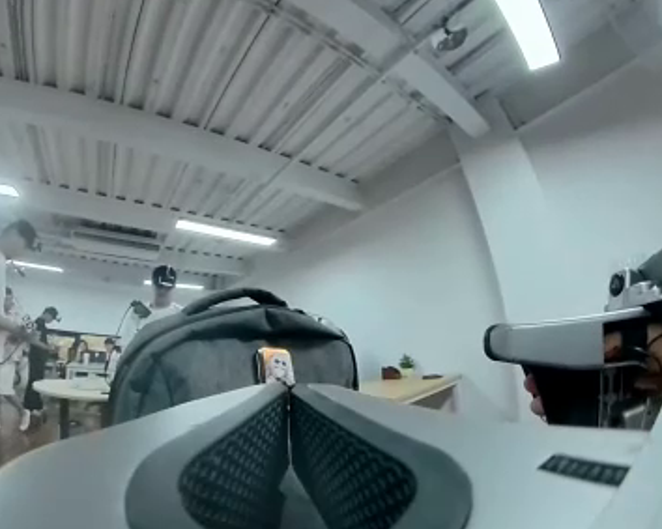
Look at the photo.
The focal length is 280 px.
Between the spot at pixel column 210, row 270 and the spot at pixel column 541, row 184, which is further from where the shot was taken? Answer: The spot at pixel column 210, row 270, by depth.
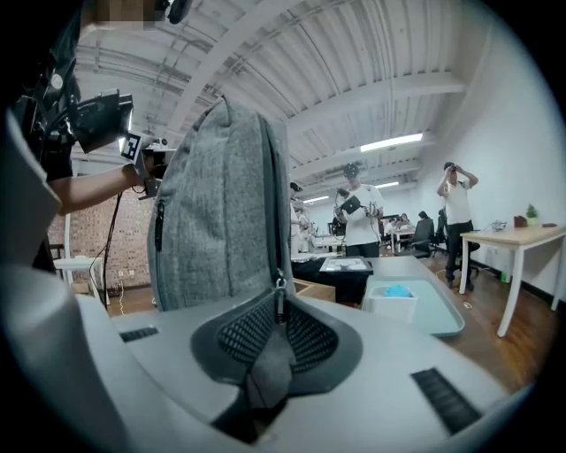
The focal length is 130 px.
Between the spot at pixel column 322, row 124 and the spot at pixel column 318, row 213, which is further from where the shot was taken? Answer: The spot at pixel column 318, row 213, by depth.
